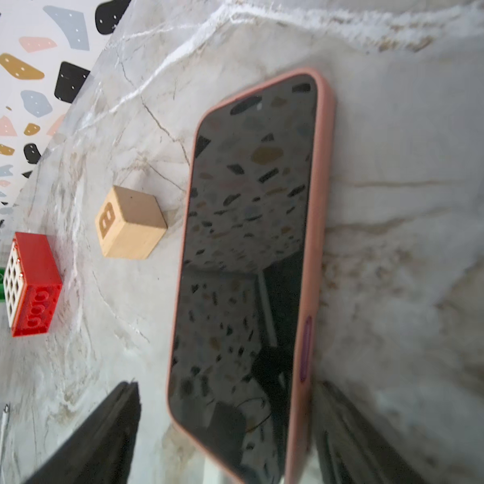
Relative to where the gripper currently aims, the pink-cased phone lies 25 mm to the right and 15 mm down.
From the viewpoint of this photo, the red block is 270 mm away.
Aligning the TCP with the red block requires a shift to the left.
